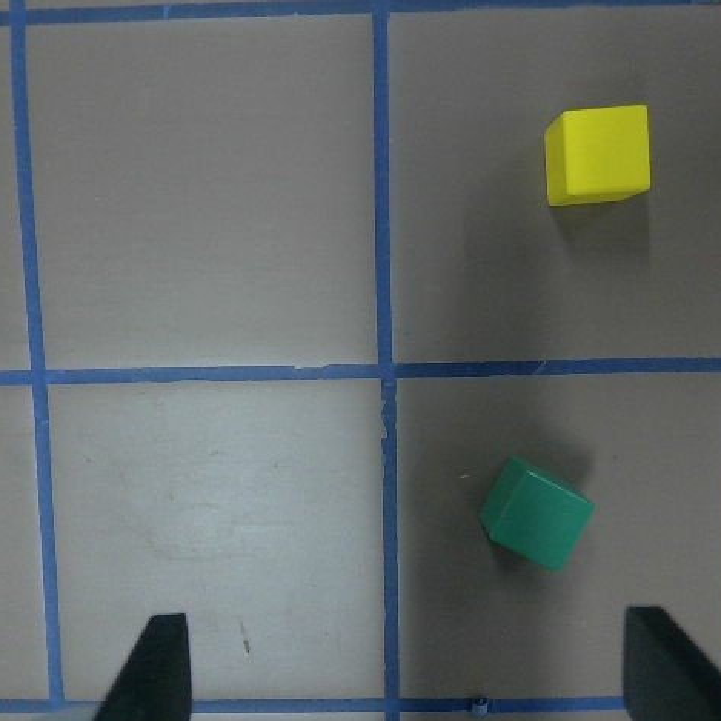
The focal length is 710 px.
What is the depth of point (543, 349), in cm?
47.5
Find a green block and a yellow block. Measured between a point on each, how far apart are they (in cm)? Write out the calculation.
Green block: at (534, 514), depth ≈ 43.4 cm
Yellow block: at (595, 145), depth ≈ 41.6 cm
Offset across the image ≈ 22.1 cm
Depth offset = 43.4 - 41.6 = 1.8 cm
Distance = √(offset across the image² + depth offset²) = √(22.1² + 1.8²) = 22.2 cm
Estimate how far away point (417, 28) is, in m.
0.458
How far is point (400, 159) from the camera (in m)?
0.466
